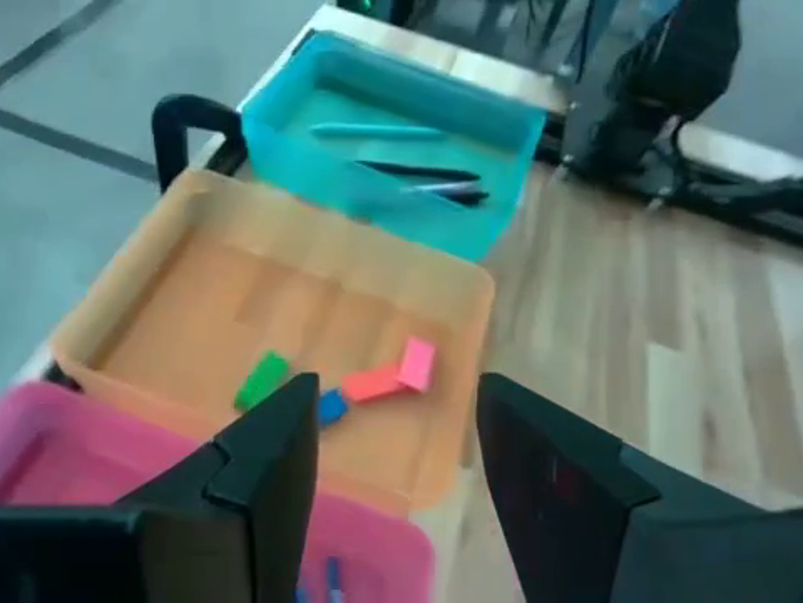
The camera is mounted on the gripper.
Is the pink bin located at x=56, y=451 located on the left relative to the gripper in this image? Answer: Yes
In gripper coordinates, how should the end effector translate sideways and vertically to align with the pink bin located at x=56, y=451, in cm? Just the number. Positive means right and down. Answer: -20.5, 15.0
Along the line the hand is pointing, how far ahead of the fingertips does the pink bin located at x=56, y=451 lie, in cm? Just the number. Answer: 19.6
